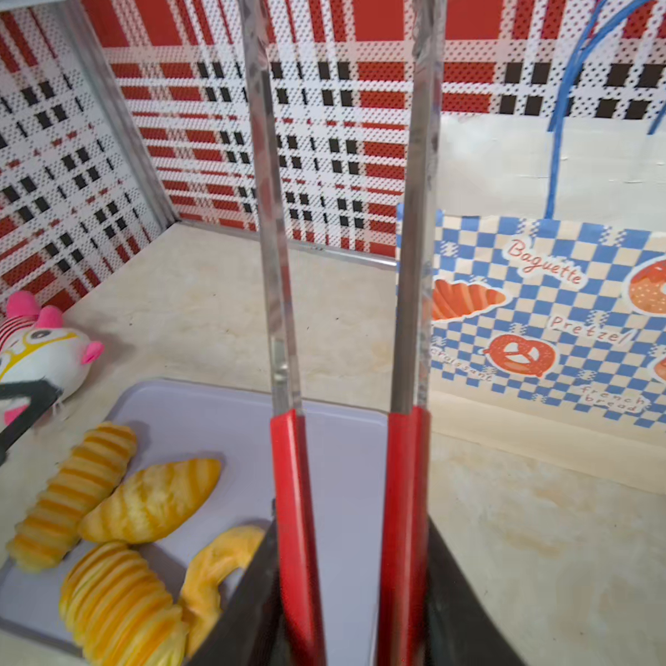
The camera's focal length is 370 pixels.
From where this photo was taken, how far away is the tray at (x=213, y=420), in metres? 0.476m
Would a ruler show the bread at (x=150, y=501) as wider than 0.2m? No
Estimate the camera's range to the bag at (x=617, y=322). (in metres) 0.258m
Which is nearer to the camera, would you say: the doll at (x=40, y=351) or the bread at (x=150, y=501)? The bread
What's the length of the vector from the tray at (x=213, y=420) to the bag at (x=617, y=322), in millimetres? 435mm
